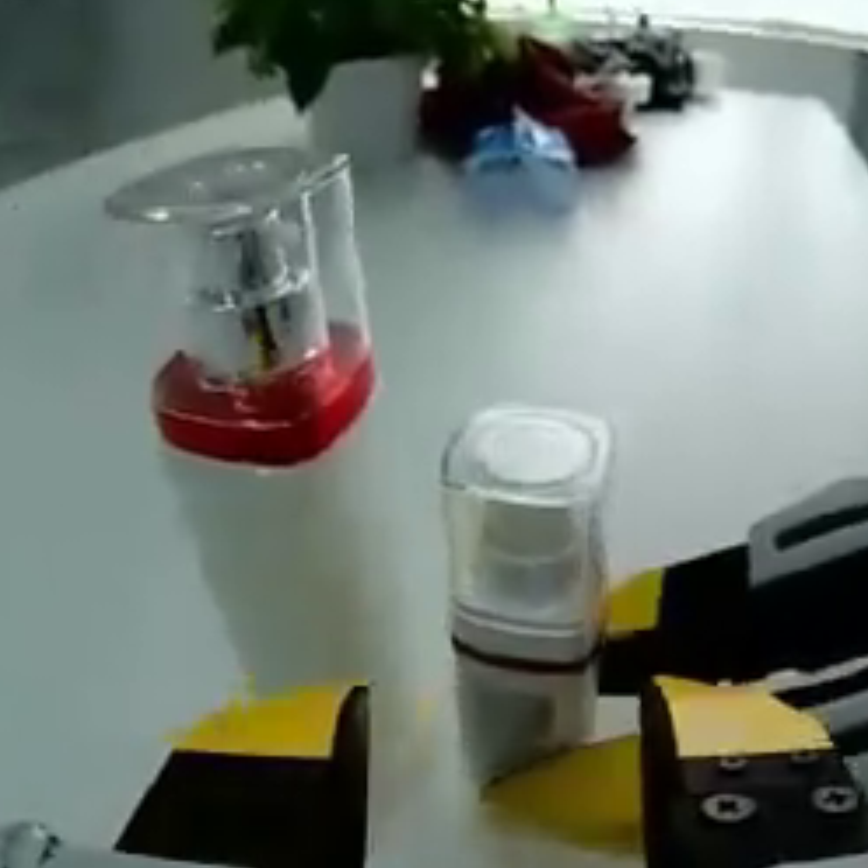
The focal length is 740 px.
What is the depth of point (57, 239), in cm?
66.0
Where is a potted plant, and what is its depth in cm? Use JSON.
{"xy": [351, 1], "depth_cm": 67.6}
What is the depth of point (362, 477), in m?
0.140
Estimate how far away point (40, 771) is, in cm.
17.7
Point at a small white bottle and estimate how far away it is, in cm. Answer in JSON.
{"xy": [523, 470], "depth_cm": 12.1}
